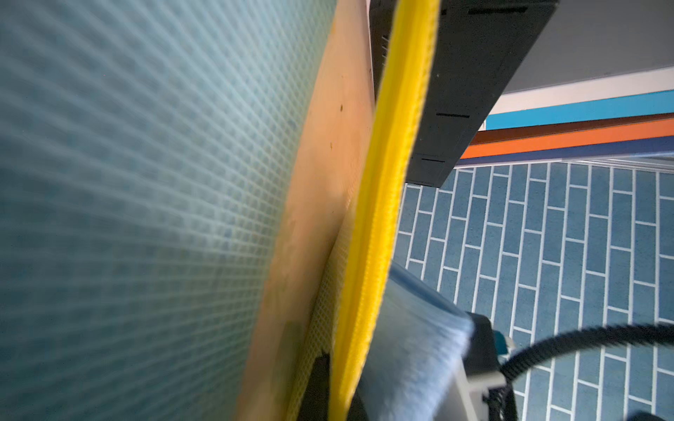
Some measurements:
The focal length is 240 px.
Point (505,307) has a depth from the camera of 53.7 cm.
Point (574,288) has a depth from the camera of 51.9 cm.
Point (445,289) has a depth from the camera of 57.0 cm.
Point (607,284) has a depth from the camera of 51.0 cm.
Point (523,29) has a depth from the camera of 11.8 cm.
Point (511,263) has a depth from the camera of 55.4 cm.
